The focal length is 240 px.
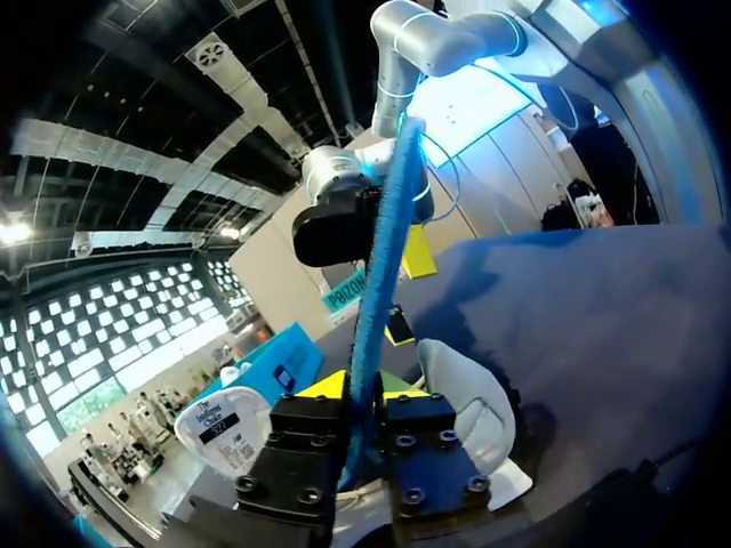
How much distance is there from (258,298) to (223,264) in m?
5.828

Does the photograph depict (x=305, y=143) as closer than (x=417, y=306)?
No

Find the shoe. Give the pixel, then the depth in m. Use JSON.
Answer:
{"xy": [468, 401], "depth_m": 0.101}

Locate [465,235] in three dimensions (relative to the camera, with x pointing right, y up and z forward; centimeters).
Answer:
(93.5, 40.3, 205.9)

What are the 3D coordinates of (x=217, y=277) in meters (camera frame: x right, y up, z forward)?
(-4.821, 0.051, 6.943)

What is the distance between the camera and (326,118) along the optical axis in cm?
511.2

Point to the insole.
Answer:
(372,297)

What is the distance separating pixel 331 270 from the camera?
186.9 centimetres

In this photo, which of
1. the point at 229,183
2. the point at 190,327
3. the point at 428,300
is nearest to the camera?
the point at 428,300

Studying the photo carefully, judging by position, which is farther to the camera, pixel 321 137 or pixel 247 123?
pixel 321 137

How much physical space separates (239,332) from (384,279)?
14.514ft

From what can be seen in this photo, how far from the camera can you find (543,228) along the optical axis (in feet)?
6.242

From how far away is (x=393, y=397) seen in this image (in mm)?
85

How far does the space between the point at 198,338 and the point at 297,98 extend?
7281 millimetres

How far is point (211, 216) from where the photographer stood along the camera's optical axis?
6.481m

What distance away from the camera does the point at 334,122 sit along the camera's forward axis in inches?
208.63

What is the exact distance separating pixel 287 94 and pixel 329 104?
1.172 m

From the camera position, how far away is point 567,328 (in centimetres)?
18.5

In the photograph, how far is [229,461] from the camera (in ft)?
0.388
